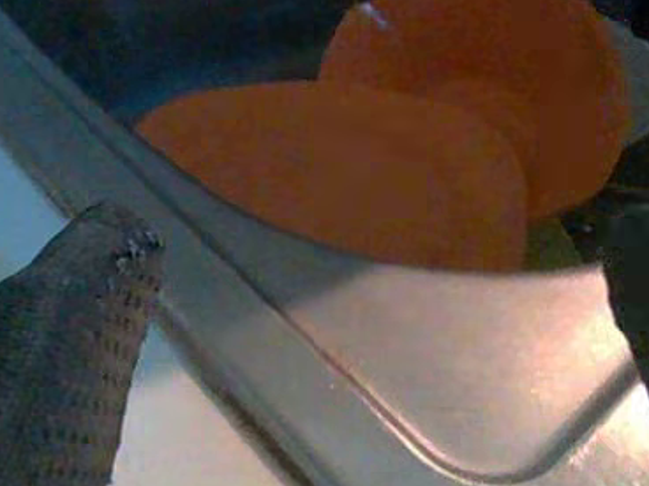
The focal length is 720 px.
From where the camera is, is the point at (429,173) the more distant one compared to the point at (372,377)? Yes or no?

yes

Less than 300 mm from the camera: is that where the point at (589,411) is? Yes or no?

yes

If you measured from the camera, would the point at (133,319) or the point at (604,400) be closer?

point at (133,319)

